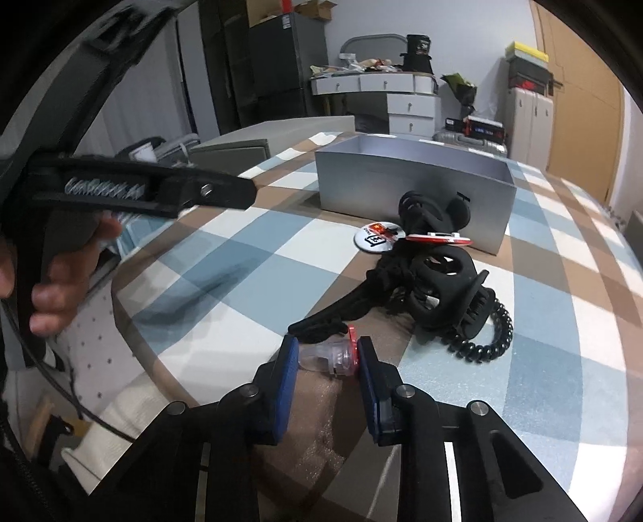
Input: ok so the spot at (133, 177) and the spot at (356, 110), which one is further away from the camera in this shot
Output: The spot at (356, 110).
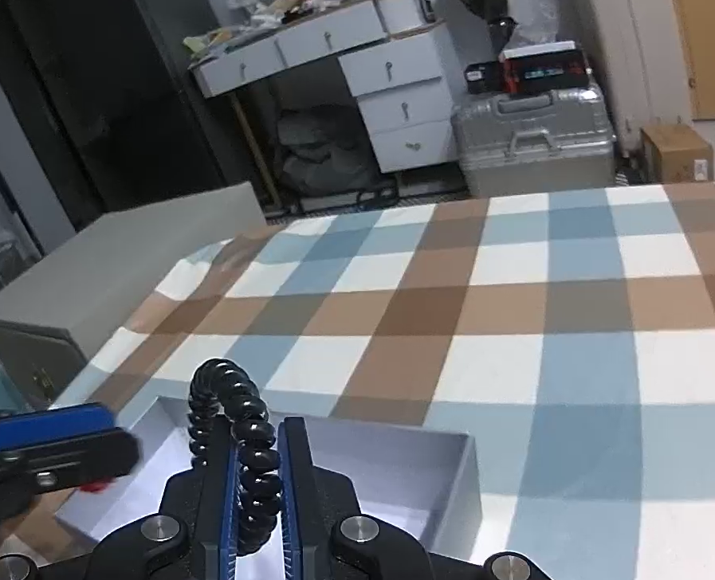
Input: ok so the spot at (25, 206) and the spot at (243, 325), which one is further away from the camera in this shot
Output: The spot at (25, 206).
